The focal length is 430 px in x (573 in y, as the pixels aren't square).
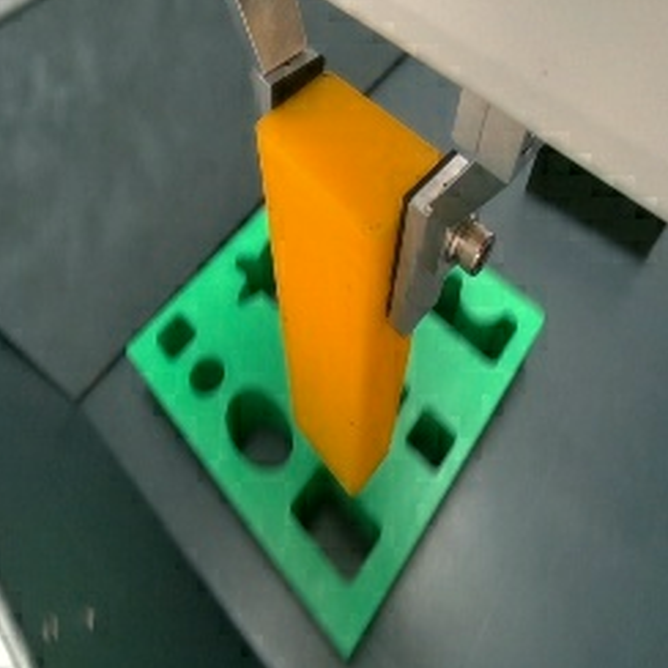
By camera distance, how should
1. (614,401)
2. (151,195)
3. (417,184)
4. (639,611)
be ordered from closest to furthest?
(417,184) → (639,611) → (614,401) → (151,195)

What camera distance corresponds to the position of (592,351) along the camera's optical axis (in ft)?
1.22

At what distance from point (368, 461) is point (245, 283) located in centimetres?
18.3

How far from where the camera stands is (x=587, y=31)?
2.35 inches

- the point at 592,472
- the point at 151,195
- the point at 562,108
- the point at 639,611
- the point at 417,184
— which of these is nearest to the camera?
the point at 562,108

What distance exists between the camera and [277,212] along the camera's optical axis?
0.14 meters

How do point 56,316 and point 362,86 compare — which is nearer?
point 56,316

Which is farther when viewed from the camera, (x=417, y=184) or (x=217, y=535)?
(x=217, y=535)

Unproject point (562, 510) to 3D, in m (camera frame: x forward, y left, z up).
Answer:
(0.317, -0.167, -0.097)

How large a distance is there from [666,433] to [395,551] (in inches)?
9.34

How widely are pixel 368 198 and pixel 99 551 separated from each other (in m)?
0.22

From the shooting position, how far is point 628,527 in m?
0.31

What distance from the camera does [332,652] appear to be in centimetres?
28.1

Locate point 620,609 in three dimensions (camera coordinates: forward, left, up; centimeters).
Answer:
(28.9, -19.0, -13.7)

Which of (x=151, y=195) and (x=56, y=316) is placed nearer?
(x=56, y=316)

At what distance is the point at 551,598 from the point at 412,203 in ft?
0.91

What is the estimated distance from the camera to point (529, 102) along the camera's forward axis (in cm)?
6.9

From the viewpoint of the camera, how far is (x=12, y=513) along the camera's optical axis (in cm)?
20.5

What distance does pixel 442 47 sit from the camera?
0.249ft

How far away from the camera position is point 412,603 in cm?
29.4

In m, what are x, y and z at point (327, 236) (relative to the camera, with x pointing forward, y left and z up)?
(0.123, 0.002, 0.021)

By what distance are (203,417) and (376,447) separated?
0.14m

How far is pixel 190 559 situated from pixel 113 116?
29.1 centimetres
